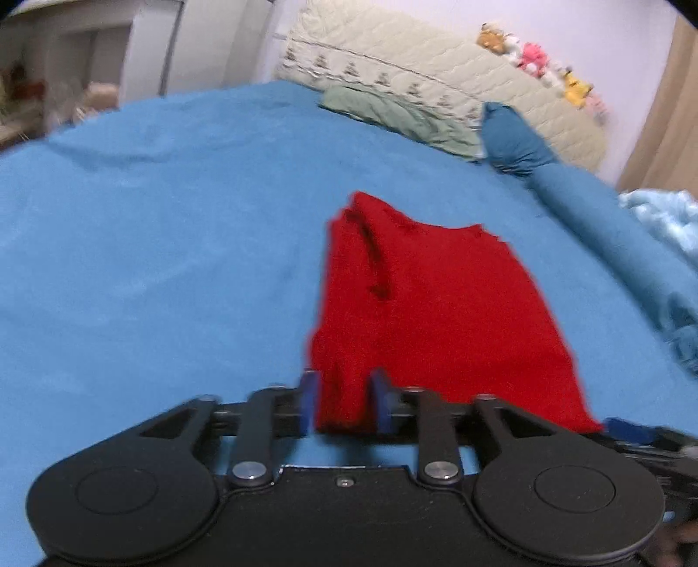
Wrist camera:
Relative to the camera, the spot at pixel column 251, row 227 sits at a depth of 10.4 in.
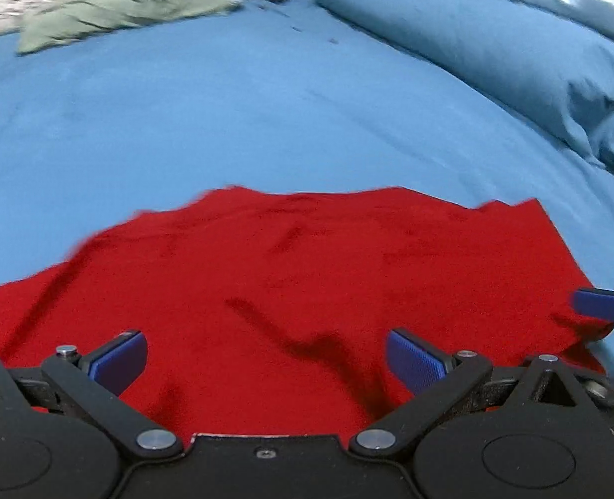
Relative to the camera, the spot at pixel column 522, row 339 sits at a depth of 7.6 in.
